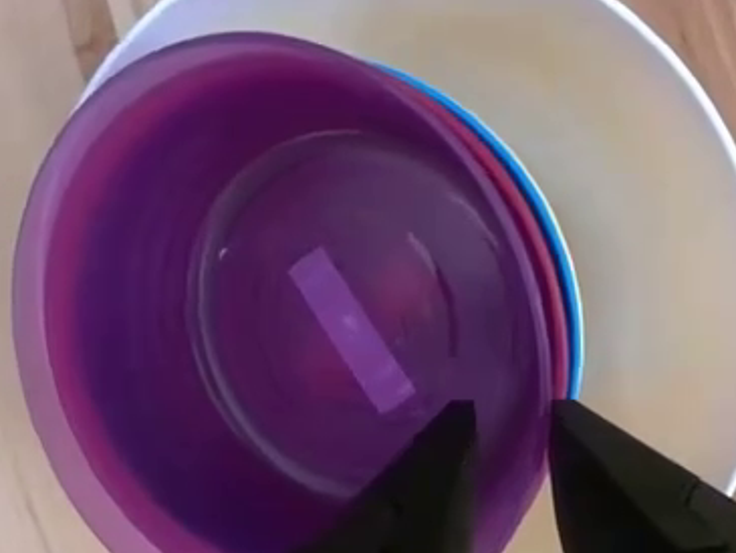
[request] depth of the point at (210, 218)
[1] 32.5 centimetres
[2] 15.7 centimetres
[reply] [2]
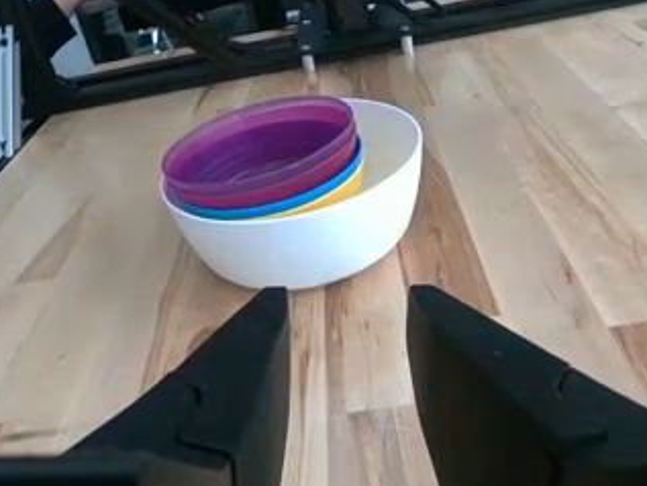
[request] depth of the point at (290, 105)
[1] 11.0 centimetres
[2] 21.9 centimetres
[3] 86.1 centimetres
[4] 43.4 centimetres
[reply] [4]
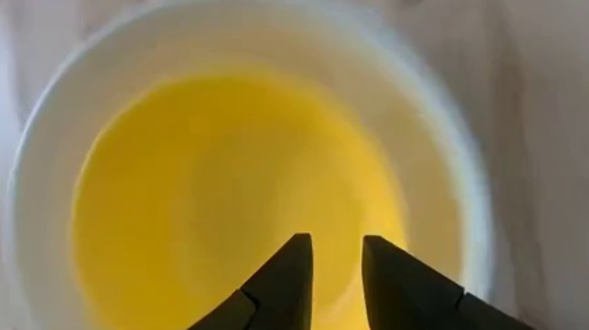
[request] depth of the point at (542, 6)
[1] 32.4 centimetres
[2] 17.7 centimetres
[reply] [2]
